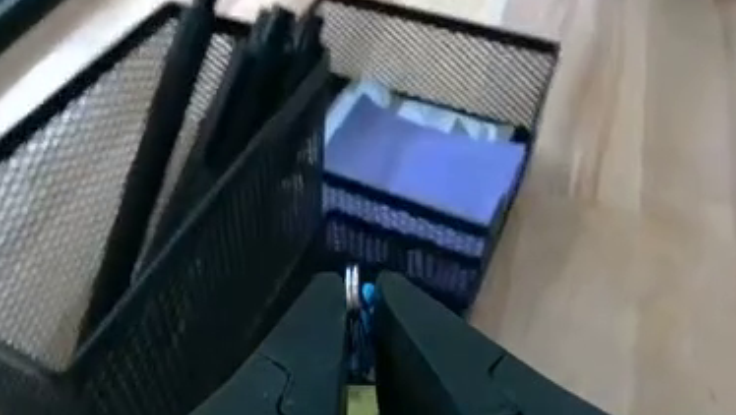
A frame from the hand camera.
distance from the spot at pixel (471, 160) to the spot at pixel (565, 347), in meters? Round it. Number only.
0.08
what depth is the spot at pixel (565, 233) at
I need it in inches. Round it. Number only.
10
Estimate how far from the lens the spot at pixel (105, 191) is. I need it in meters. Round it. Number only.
0.17
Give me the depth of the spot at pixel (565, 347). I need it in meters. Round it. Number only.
0.23
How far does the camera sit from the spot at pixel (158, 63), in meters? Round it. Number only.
0.17
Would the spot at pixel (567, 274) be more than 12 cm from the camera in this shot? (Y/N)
Y
